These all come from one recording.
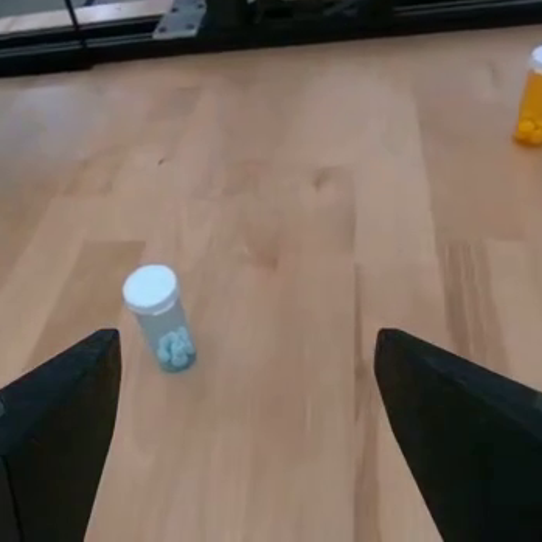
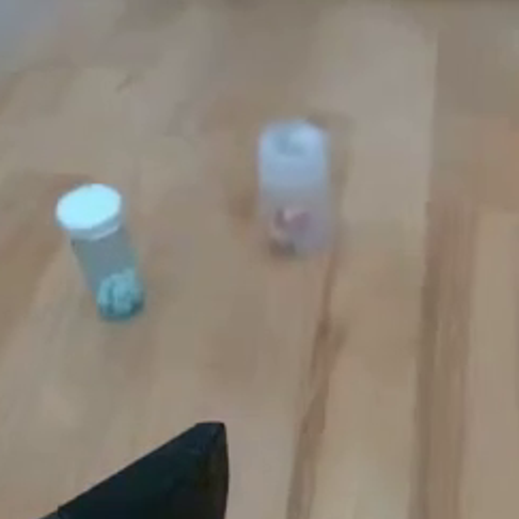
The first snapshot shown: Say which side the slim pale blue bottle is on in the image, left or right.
left
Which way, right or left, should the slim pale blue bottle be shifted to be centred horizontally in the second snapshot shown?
right
